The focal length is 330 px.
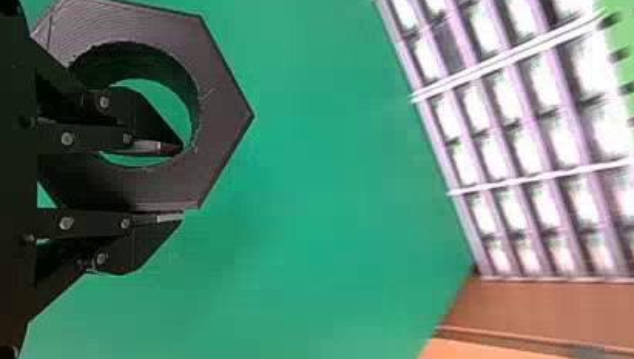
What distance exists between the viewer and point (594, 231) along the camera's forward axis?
0.426 metres

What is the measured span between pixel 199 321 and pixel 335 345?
14.0cm

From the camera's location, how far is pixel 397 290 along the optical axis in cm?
39.4

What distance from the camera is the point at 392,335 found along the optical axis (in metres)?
0.372

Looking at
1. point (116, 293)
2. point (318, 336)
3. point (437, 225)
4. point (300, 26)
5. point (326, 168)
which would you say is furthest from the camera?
point (437, 225)

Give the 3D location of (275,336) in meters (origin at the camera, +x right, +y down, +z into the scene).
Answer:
(-0.034, 0.131, 0.274)

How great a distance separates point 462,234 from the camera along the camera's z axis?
534 mm

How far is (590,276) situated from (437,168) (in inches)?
9.69

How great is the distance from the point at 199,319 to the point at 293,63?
26.6 centimetres

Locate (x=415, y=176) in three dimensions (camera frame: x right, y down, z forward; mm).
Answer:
(141, -4, 477)

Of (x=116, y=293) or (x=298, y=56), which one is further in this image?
(x=298, y=56)

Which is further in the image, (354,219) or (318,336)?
(354,219)

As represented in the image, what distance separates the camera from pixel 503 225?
0.498m

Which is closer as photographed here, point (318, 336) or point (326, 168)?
point (318, 336)

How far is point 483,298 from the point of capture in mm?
497

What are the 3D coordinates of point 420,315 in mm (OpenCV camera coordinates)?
(130, 170, 415)

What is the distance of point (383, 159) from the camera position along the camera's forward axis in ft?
1.422

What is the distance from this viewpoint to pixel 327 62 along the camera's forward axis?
1.319ft

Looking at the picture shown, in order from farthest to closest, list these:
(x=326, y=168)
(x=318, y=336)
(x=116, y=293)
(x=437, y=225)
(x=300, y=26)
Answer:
(x=437, y=225)
(x=300, y=26)
(x=326, y=168)
(x=318, y=336)
(x=116, y=293)

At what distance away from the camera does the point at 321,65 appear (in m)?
0.393

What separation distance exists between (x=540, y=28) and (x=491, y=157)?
0.171 metres

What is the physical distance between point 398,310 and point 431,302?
74 mm

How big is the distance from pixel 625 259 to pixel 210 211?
1.642 feet
